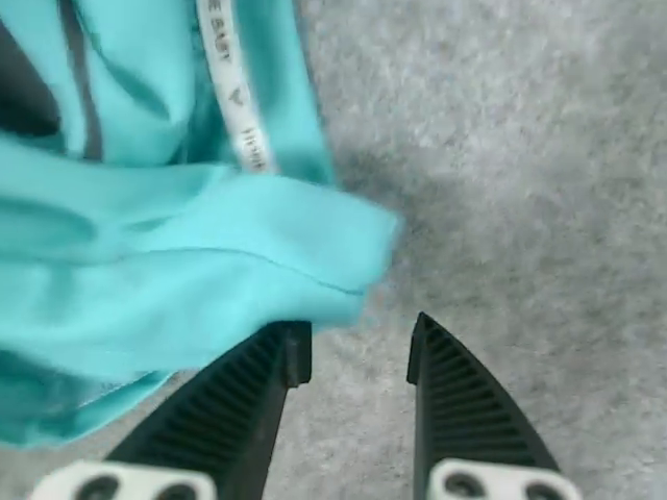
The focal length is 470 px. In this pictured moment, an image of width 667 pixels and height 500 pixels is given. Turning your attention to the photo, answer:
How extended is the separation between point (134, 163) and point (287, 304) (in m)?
0.062

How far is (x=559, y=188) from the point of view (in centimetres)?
16.1

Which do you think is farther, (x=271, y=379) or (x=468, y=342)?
(x=468, y=342)

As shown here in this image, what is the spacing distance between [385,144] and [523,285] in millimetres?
73

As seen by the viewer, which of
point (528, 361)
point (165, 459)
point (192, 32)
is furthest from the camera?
point (528, 361)

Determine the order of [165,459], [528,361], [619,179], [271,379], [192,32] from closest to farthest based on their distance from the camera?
[165,459], [271,379], [192,32], [619,179], [528,361]

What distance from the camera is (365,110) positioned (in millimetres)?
150

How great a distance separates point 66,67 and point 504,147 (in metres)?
0.135

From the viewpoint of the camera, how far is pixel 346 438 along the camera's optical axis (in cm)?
18.8

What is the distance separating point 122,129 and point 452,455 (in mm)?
121

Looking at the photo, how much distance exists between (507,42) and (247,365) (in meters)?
0.123

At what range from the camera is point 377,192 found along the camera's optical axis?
0.158 meters

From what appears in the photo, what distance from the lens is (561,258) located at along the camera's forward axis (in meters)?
0.169

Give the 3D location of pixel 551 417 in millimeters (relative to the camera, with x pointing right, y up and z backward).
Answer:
(84, -67, -190)

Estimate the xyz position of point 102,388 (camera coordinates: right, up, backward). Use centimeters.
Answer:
(-8.5, -4.9, -16.7)

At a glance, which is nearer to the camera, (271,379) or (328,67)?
(271,379)

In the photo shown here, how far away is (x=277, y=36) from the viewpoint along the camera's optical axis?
141mm

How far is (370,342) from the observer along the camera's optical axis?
175 millimetres

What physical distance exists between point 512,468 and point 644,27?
5.68 inches

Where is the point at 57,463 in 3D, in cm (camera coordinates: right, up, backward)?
(-11.2, -8.3, -18.4)

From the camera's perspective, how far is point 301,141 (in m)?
0.149

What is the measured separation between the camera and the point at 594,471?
0.200 metres

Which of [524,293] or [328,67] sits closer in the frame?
[328,67]
